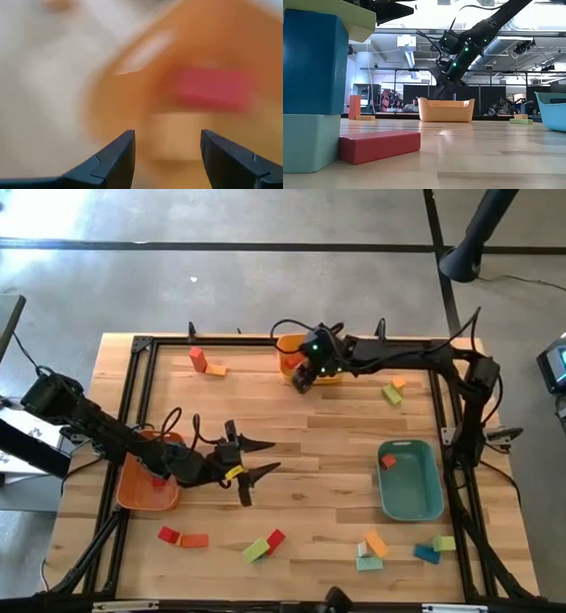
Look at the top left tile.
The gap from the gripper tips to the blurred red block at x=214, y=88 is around 74 mm.
